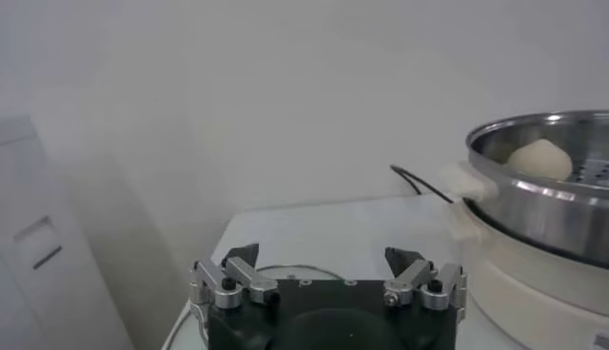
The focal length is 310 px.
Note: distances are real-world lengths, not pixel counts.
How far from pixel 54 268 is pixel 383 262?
622 mm

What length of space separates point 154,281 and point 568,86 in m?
1.105

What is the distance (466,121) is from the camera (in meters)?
0.677

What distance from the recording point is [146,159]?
73.8cm

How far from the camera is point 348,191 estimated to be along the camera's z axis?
29.63 inches

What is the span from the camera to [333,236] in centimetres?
63.2

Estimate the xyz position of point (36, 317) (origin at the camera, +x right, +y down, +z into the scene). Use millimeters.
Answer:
(-481, 251, 554)

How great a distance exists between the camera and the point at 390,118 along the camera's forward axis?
0.683m

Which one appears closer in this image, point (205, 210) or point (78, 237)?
point (78, 237)

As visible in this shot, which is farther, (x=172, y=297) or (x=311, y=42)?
(x=172, y=297)

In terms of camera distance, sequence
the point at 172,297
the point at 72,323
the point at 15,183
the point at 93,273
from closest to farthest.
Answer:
the point at 15,183, the point at 72,323, the point at 93,273, the point at 172,297

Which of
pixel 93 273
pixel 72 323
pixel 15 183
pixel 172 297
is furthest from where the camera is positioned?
pixel 172 297

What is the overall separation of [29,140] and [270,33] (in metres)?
0.494

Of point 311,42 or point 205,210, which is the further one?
point 205,210

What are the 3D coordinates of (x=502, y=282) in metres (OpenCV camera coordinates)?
(0.234, 0.126, 0.369)

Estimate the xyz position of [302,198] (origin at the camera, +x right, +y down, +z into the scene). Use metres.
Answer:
(-0.010, 0.053, 0.763)

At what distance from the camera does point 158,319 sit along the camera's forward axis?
923 mm

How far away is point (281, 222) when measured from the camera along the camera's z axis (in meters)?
0.708

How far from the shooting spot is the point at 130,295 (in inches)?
35.14

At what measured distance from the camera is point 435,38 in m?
0.614

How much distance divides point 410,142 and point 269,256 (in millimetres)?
394

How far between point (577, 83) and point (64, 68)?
1.077m

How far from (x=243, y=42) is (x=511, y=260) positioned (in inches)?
23.09
